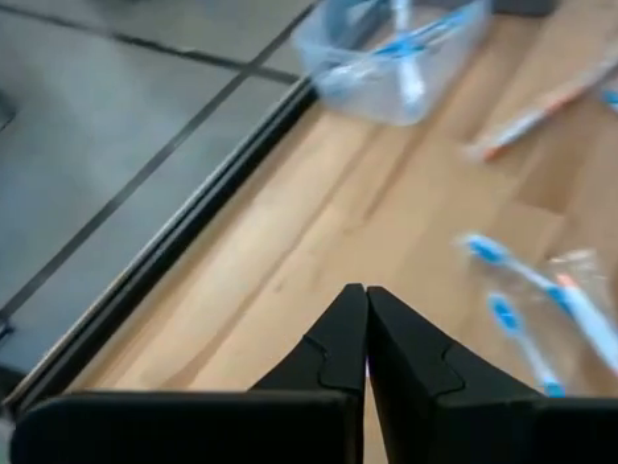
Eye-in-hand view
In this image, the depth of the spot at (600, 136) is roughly 13.8 inches.
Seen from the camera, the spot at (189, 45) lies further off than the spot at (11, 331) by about 37.4 inches.
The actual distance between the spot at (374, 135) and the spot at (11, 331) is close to 67.2 inches.
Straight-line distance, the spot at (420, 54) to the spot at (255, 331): 11.0 inches.
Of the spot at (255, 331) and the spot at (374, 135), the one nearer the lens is the spot at (255, 331).
